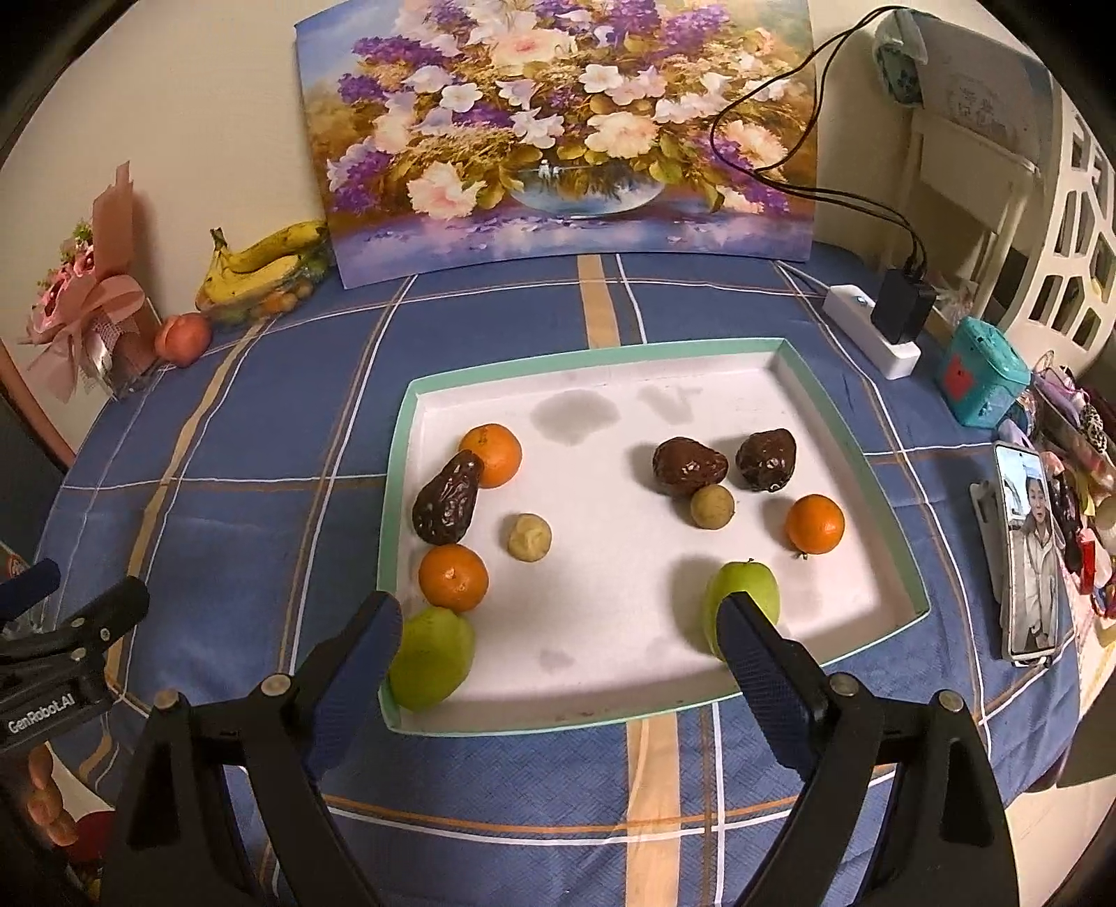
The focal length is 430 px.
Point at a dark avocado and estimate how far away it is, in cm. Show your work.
Location: (447, 499)
Edges: (420, 490), (475, 504)
Size in pixels = sqrt((475 - 420)^2 + (504 - 490)^2) = 57 px
Actual size: about 3.1 cm
Distance = focal length * actual size / size in pixels = 430 * 3.1 / 57 = 23.4 cm
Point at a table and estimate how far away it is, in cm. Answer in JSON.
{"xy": [489, 335], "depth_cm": 34.8}
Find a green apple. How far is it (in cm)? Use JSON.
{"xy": [753, 575], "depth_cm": 17.9}
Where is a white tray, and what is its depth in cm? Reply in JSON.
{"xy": [855, 454], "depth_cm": 22.6}
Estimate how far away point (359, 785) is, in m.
0.161
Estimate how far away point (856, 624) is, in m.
0.188
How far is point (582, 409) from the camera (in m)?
0.292
